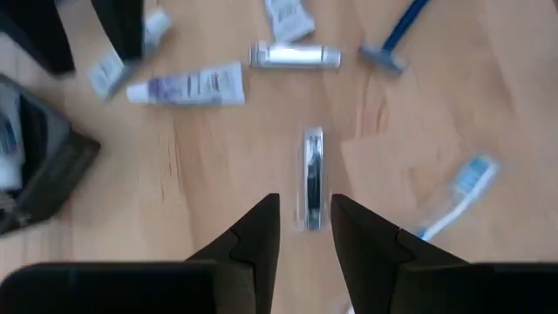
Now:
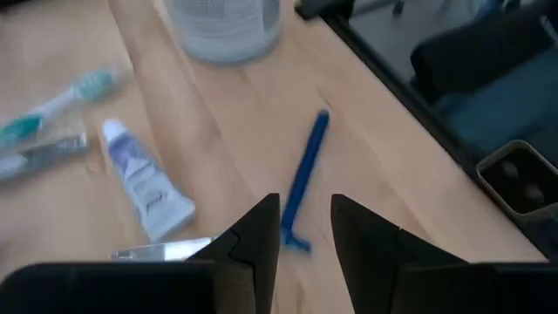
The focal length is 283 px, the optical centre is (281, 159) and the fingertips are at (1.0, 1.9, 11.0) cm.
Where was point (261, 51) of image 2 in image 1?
out of view
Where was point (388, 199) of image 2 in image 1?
[483, 49]
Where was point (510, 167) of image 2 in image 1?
out of view
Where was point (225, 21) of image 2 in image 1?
out of view
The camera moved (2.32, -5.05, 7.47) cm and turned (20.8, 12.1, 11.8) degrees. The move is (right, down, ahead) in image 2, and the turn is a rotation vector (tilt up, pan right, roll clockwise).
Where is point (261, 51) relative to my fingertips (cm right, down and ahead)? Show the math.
Match in image 1: out of view, so can't triangulate
Depth by eye ≈ 26.9 cm
Right of the camera = (x - centre x) * depth / focal length = (261 - 281) * 26.9 / 283 = -1.9 cm
Down from the camera = (y - centre y) * depth / focal length = (51 - 159) * 26.9 / 283 = -10.3 cm
From the fingertips = (right, down, depth) - fingertips = (-1.9, -10.3, 26.9) - (1.0, 1.9, 11.0) = (-2.9, -12.2, 15.9) cm
Between the fingers? no
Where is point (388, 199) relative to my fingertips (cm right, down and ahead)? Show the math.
Match in image 1: (483, 49)
Lens distortion: small
Without the rotation = (483, 49) rotated by (-20.8, -12.1, -11.8) degrees = (380, 136)
Parallax in y = 136 - 199 = -63 px
Pixels from centre = 136 - 159 = -23 px
Depth = (focal length * move down - pixels from centre * move ahead) / parallax = (283 * (-5.05) - (-23) * 7.47) / (-63) = (-1429.15 - (-171.81)) / (-63) = -1257.34 / (-63) = 20.0 cm
Right of the camera = (x - centre x) * depth / focal length = (388 - 281) * 20.0 / 283 = 7.6 cm
Down from the camera = (y - centre y) * depth / focal length = (199 - 159) * 20.0 / 283 = 2.8 cm
From the fingertips = (right, down, depth) - fingertips = (7.6, 2.8, 20.0) - (1.0, 1.9, 11.0) = (6.6, 0.9, 9.0) cm
Between the fingers? no
